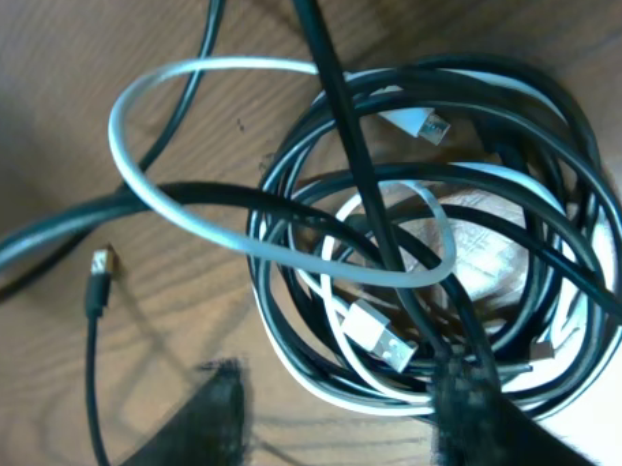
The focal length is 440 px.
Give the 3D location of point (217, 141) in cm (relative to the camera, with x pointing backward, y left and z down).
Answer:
(-18.1, 3.8, -3.7)

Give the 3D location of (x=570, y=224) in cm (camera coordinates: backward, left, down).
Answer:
(-11.7, -7.1, -0.2)

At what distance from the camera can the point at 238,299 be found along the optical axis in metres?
0.204

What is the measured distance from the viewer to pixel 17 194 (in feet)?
0.851

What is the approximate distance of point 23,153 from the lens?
0.801 feet

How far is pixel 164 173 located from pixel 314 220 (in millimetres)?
117

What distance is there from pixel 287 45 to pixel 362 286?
0.091m

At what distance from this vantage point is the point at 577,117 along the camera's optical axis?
4.66 inches

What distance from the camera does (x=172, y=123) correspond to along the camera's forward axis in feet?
0.612

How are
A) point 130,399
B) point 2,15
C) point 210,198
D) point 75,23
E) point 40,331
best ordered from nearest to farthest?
point 210,198, point 75,23, point 2,15, point 130,399, point 40,331

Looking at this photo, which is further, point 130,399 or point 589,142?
point 130,399

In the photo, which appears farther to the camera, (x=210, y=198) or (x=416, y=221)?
(x=416, y=221)

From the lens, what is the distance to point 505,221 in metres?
0.129

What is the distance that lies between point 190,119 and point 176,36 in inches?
1.26

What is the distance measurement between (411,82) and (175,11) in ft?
0.337

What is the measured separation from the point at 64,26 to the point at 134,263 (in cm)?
11.4

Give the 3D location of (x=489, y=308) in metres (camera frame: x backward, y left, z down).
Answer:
(-0.151, -0.062, 0.026)

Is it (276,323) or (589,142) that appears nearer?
(589,142)

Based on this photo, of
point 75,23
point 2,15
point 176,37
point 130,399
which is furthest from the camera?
point 130,399

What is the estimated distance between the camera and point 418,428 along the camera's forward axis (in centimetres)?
18.1

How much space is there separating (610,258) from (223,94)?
0.145 m

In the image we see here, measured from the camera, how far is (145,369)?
0.843ft

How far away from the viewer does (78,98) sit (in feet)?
0.691
